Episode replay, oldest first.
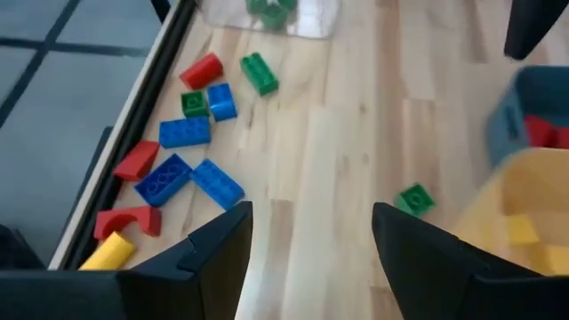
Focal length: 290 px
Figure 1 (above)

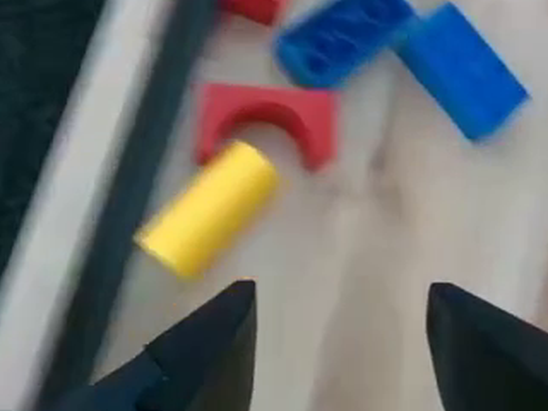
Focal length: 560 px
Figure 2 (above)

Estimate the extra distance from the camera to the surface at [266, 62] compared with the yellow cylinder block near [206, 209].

approx. 0.044 metres

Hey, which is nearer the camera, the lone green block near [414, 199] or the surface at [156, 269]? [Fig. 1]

the surface at [156, 269]

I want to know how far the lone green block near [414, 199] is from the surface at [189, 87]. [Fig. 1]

approx. 0.338 metres

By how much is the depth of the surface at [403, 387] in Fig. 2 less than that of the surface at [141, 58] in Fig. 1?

1.367 metres

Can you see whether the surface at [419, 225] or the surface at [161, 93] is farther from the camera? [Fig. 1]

the surface at [161, 93]

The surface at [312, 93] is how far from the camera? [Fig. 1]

approx. 0.421 metres

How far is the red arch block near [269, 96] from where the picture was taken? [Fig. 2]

approx. 0.240 metres

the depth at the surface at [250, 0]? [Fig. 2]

approx. 0.260 metres

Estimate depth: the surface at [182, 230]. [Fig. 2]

approx. 0.226 metres

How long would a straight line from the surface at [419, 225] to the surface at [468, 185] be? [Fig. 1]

approx. 0.331 metres

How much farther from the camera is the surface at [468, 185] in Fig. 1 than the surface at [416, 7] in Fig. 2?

0.062 metres

